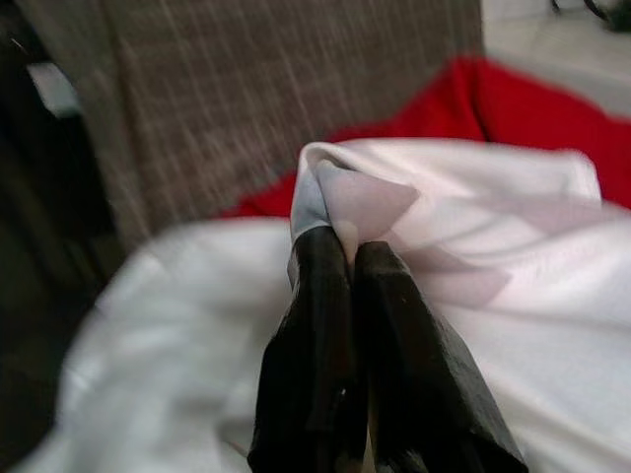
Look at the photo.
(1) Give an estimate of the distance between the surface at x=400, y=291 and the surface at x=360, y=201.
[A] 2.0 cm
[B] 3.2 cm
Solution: B
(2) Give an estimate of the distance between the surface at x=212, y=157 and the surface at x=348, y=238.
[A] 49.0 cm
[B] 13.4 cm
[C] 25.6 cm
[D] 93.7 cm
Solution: C
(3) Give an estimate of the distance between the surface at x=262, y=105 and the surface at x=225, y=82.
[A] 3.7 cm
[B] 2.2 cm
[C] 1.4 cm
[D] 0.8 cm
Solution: A
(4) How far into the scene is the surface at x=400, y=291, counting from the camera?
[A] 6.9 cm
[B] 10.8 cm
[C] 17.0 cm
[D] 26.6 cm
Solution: A
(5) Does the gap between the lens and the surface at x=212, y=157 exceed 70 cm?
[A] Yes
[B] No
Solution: B
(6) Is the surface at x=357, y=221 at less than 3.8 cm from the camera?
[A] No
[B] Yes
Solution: A
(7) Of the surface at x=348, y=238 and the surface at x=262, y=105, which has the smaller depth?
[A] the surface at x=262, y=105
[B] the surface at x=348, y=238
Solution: B
